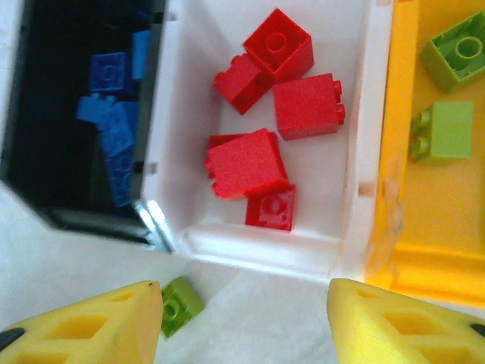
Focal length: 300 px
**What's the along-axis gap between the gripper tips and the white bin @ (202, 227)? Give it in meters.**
Close to 0.100m.

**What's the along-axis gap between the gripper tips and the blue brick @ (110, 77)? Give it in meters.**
Close to 0.192m.

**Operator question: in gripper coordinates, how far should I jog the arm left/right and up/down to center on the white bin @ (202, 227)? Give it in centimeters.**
The sideways and vertical offset from the gripper's axis to the white bin @ (202, 227) is 2.7cm to the left and 4.4cm down.

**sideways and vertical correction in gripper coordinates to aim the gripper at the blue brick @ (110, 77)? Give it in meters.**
Move the gripper 0.110m to the left and 0.042m up.

